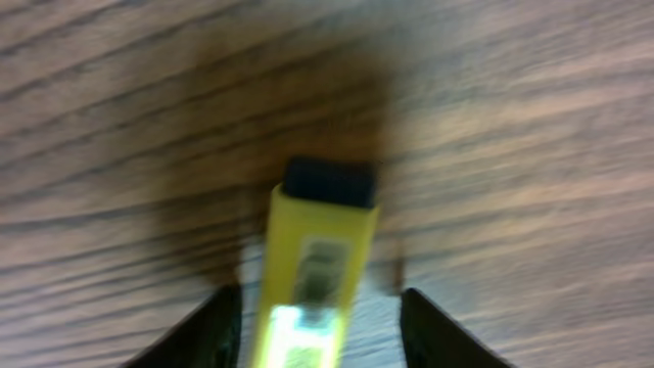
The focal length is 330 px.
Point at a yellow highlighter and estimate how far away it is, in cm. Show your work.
Pixel: (323, 208)
Endpoints: (265, 260), (361, 271)
Span in the image = √((361 − 265)² + (271 − 260)²) = 97 px
Real span ≈ 2.3 cm
Distance = focal length × real span / span in the image = 330 × 2.3 / 97 = 7.8 cm
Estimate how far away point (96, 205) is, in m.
0.087
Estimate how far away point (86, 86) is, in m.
0.077
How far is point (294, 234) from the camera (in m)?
0.074
